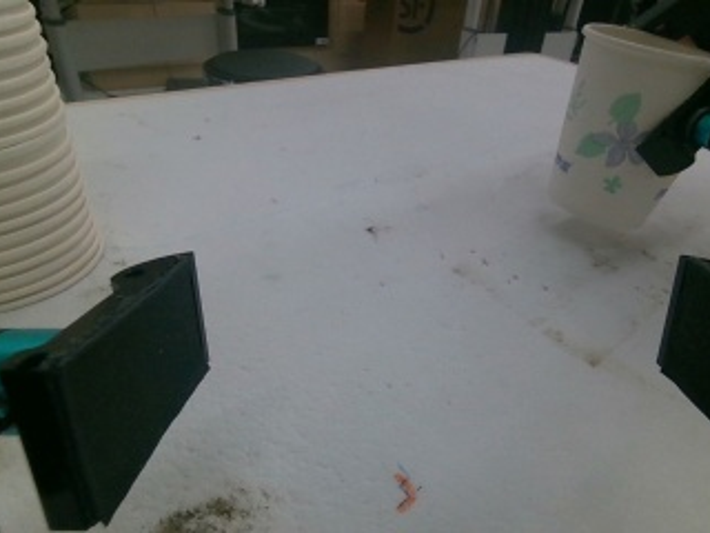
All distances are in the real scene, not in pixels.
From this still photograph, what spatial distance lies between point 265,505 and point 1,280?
0.128 meters

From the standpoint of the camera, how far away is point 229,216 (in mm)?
249

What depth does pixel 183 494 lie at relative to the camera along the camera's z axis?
0.130 meters

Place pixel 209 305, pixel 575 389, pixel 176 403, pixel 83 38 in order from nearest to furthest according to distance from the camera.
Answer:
pixel 176 403 → pixel 575 389 → pixel 209 305 → pixel 83 38

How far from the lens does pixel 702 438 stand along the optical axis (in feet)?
0.497

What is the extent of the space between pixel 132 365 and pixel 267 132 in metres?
0.299

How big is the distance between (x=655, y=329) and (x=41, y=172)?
24.6 centimetres

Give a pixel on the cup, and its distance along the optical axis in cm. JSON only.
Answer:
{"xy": [617, 134], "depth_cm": 20.9}

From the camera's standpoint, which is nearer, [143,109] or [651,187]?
[651,187]

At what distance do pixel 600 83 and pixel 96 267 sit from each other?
232 mm

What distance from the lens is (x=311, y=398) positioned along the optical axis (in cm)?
15.7

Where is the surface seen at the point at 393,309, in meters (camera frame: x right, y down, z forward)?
(0.016, 0.018, 0.196)

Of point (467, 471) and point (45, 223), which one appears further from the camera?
point (45, 223)

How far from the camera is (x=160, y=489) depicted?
0.429ft

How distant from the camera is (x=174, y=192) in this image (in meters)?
0.267

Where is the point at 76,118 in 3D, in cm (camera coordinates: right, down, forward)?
(-19.0, -10.1, 34.2)

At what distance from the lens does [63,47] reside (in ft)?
4.788

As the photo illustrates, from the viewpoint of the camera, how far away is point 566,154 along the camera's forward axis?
0.233 m
